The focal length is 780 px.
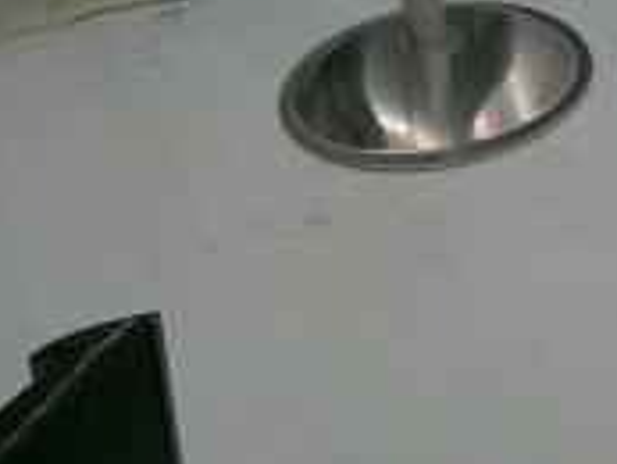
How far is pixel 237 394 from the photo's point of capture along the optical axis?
24.8cm

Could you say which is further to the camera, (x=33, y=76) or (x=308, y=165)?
(x=33, y=76)

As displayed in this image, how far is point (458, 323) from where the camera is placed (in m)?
0.25

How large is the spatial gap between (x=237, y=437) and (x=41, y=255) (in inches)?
5.50

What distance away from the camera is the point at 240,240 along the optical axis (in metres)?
0.31

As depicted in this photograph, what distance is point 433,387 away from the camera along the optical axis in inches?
9.02

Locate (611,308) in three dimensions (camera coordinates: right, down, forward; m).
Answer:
(0.096, 0.024, 0.233)

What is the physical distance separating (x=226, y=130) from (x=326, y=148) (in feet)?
0.20

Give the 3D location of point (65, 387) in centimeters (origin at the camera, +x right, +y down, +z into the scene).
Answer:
(-2.2, 1.4, 7.5)

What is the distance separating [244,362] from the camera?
0.26 meters

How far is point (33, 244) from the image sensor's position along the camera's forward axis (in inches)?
13.46

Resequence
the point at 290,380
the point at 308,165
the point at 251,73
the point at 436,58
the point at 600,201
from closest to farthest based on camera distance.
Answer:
the point at 290,380 → the point at 600,201 → the point at 308,165 → the point at 436,58 → the point at 251,73

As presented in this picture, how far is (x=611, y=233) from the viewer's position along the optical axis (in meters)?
0.26

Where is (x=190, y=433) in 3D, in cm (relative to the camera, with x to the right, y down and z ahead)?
(-3.5, 6.1, 24.0)

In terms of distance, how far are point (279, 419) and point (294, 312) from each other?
0.04m

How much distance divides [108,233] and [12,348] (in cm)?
6.2

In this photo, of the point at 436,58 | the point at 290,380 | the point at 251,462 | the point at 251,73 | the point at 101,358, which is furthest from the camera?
the point at 251,73

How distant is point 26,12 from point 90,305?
0.31m

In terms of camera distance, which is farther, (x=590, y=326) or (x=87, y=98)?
(x=87, y=98)

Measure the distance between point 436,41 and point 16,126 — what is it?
217mm

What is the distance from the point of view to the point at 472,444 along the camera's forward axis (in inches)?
8.24

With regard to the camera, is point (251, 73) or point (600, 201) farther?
point (251, 73)

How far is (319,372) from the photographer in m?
0.25
